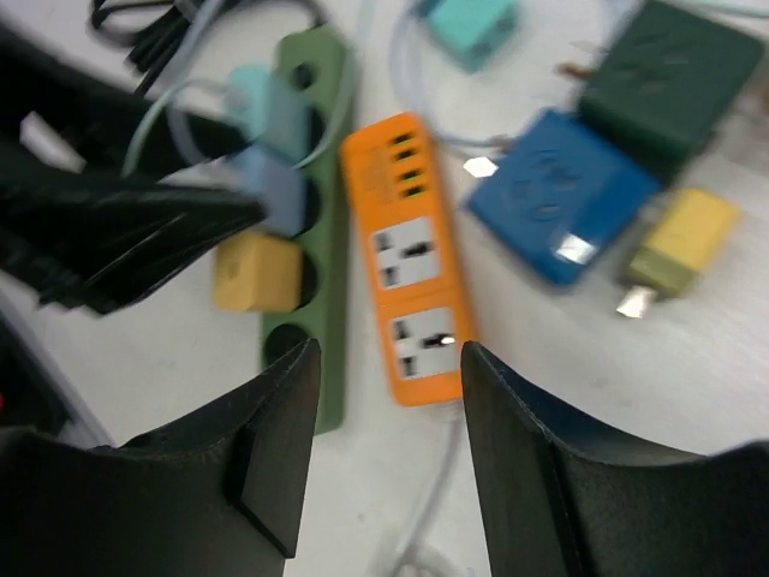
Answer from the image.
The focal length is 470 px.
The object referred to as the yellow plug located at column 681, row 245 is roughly 7 cm long.
